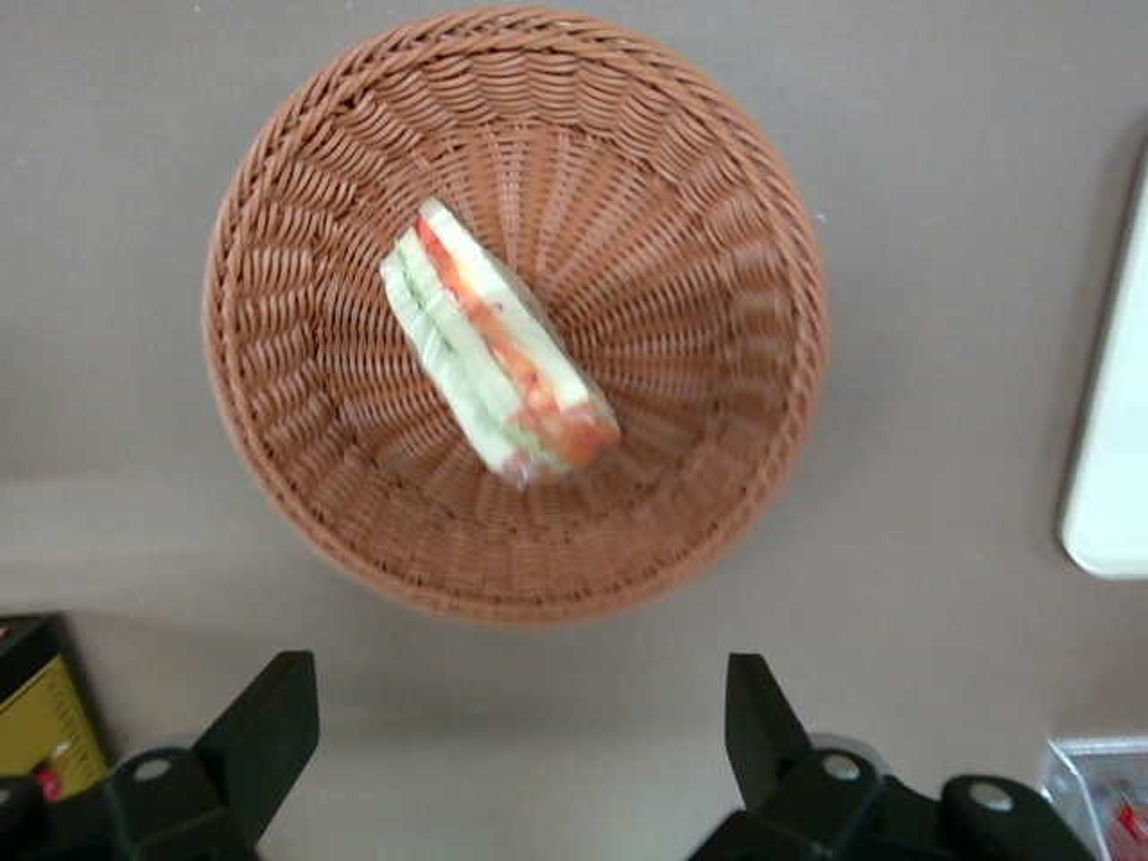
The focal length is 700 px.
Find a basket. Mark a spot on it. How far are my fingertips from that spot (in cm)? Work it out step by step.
Where the fingertips would meet: pixel (527, 662), depth ~ 16.3 cm
Basket: pixel (583, 151), depth ~ 33.7 cm
Ahead = object depth - fingertip depth = 33.7 - 16.3 = 17.4 cm
Right of the fingertips ~ 1.4 cm
Down from the fingertips ~ -19.2 cm
Distance = sqrt(ahead**2 + right**2 + down**2) = sqrt(17.4**2 + 1.4**2 + (-19.2)**2) = 25.9 cm
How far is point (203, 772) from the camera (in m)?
0.108
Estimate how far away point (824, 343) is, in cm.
32.4
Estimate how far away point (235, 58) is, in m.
0.333
